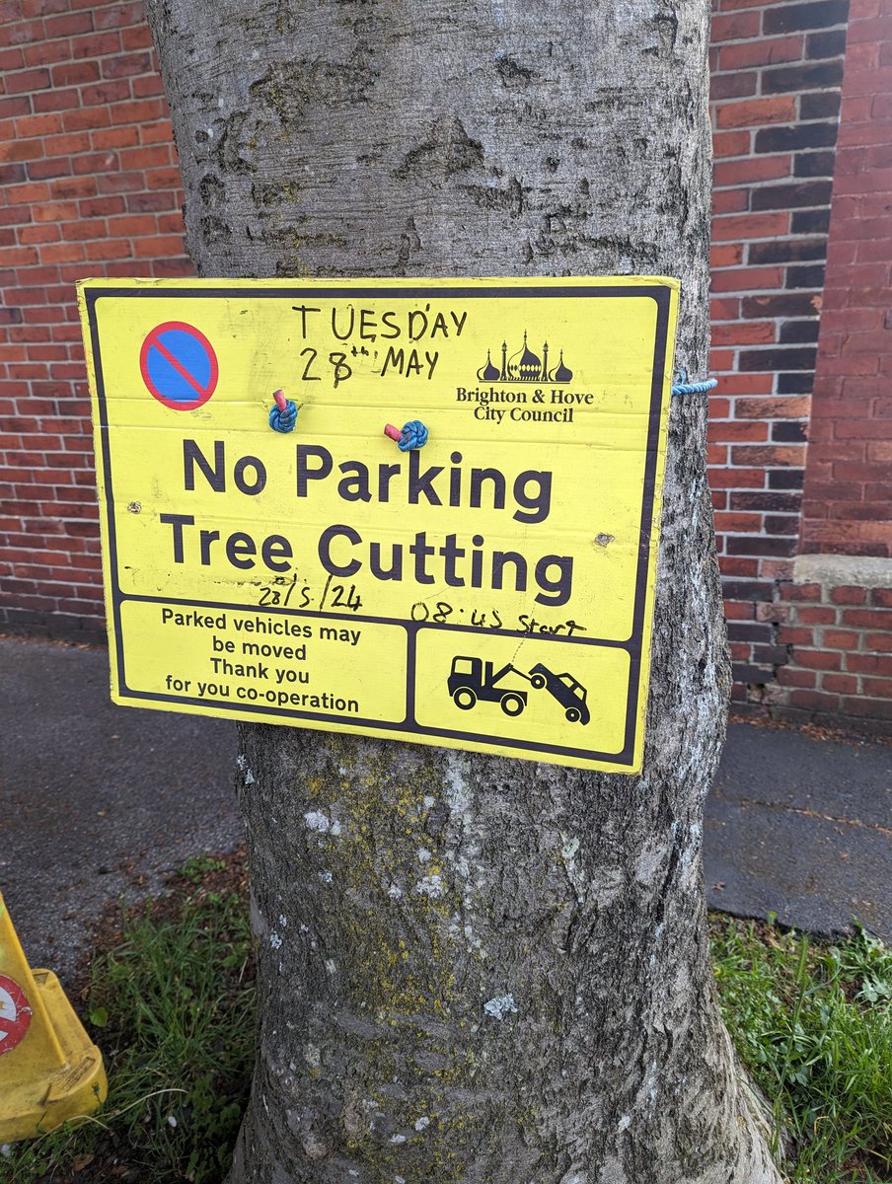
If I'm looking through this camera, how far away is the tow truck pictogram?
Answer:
1.32 m
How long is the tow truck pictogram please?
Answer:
0.16 m
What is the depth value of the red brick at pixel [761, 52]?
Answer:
2.90 m
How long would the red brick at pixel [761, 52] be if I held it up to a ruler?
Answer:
0.21 m
